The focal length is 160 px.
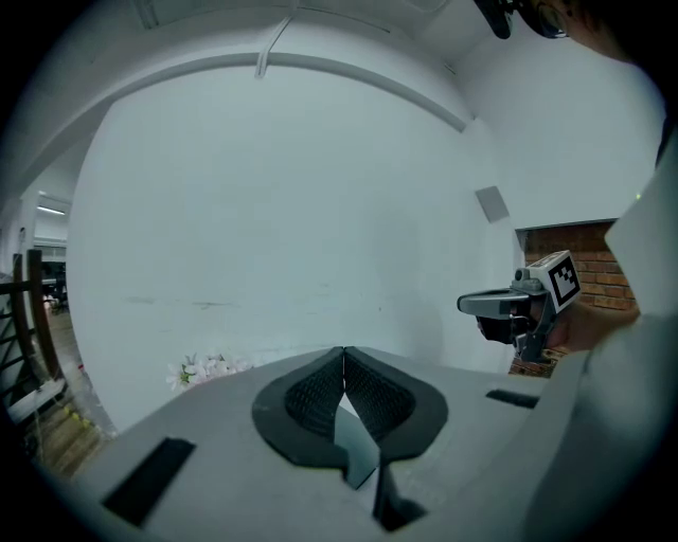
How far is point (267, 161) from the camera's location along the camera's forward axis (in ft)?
1.482

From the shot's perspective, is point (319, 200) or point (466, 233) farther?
point (466, 233)

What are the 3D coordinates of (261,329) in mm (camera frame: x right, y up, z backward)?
(-247, -192, -458)

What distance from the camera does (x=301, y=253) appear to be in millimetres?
494

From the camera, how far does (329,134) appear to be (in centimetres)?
50.6

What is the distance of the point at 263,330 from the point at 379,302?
41.0cm

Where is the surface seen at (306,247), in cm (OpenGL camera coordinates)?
(-10.4, 7.0, -49.8)

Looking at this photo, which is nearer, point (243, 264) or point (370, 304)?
point (243, 264)

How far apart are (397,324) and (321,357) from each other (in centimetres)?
58.1

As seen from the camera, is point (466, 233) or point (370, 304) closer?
point (370, 304)

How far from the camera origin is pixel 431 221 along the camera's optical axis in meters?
0.644

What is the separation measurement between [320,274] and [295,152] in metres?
0.435

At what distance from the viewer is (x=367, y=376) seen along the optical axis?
7.7cm

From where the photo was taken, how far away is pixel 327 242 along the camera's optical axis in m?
0.517

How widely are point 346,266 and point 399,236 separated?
0.810 feet

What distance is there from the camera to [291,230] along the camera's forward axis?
485 mm

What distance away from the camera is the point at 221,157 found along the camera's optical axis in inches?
15.94

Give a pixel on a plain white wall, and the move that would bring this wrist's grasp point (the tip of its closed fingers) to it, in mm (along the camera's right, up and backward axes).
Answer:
[319, 192], offset (-76, 312, -395)
